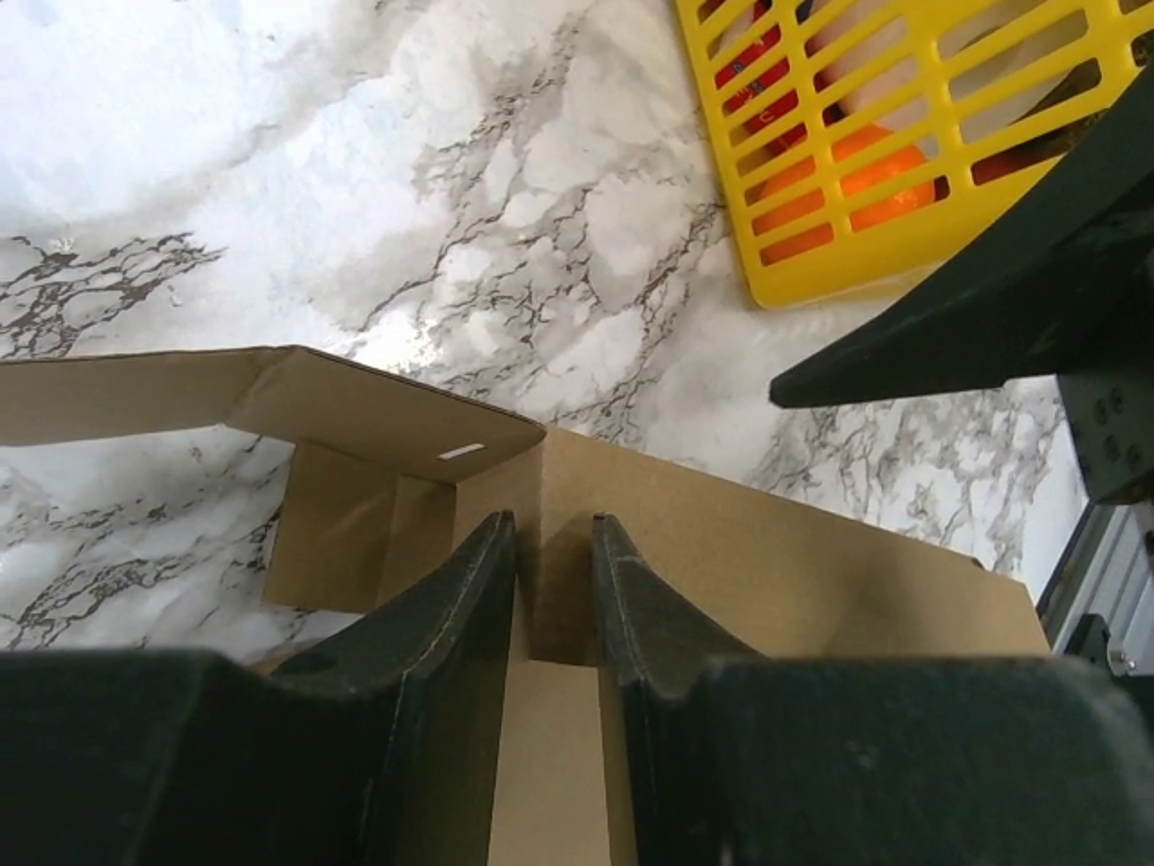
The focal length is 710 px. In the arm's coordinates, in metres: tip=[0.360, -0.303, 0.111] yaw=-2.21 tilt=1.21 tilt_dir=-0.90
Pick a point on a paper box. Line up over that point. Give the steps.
Paper box: pixel (402, 464)
Spot straight below the gripper: (551, 530)
Offset right in the picture ≈ -0.011 m
Offset up in the picture ≈ 0.024 m
Picture right, in the arm's axes = (cos(yaw), sin(yaw)) = (cos(-2.21), sin(-2.21)) = (-0.597, -0.803)
Picture up, in the arm's axes = (-sin(yaw), cos(yaw)) = (0.803, -0.597)
Move = offset right × picture right + offset up × picture up = -0.011 × (-0.597, -0.803) + 0.024 × (0.803, -0.597) = (0.026, -0.005) m
Target = tip + move = (0.360, -0.303) + (0.026, -0.005) = (0.386, -0.308) m
Length of the move = √(0.026² + (-0.005)²) = 0.026 m
Lined up already (within 0.02 m)? 0.026 ≥ 0.02, so no
